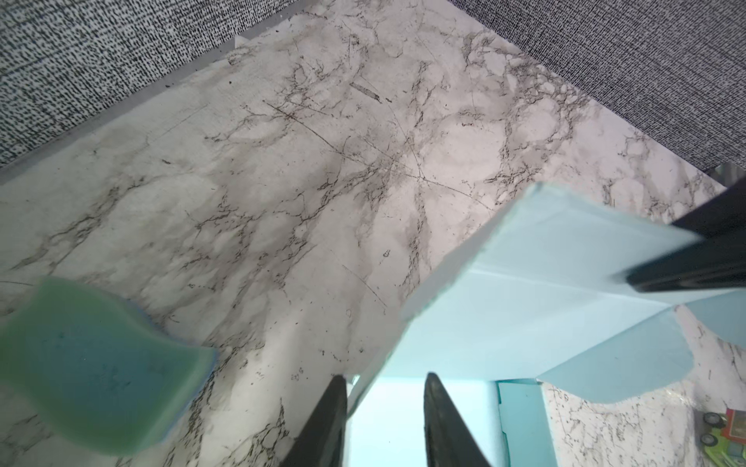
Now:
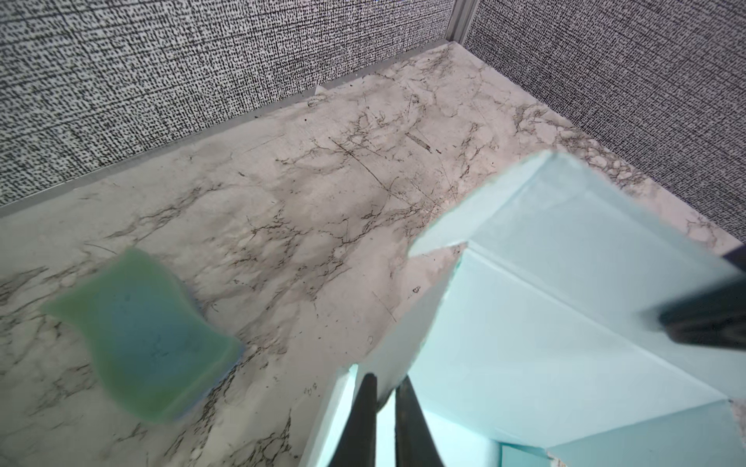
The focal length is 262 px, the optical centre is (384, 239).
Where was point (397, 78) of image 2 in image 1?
[329, 16]
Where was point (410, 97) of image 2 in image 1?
[348, 39]
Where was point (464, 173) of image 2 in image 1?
[418, 121]
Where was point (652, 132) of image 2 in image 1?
[594, 50]
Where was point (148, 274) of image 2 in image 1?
[78, 305]
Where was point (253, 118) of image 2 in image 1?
[165, 89]
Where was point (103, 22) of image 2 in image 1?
out of view
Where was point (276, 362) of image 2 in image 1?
[255, 358]
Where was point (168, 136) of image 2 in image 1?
[56, 126]
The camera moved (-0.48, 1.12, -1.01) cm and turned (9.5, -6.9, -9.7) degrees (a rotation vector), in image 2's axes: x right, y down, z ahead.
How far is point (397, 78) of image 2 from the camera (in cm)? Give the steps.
Same point in image 1: (329, 16)
Lens distortion: small, but non-square pixels can throw off triangulation
Depth ≈ 43.0 cm
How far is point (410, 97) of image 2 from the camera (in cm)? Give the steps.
Same point in image 1: (348, 39)
Lens distortion: small, but non-square pixels can throw off triangulation
Depth ≈ 41.2 cm
